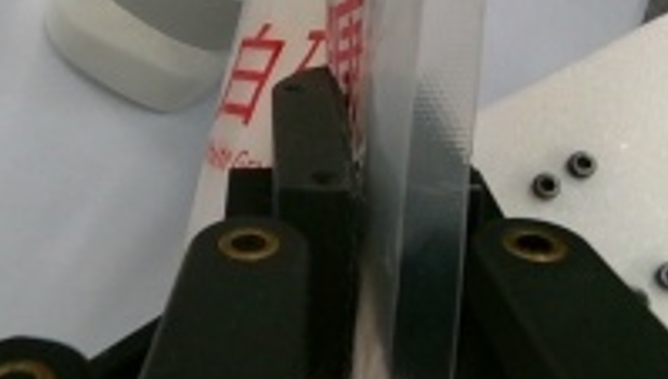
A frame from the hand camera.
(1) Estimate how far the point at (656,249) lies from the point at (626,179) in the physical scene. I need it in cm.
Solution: 1.2
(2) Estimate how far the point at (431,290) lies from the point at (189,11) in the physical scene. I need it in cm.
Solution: 16.4
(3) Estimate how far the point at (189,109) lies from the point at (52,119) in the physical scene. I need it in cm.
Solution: 5.7
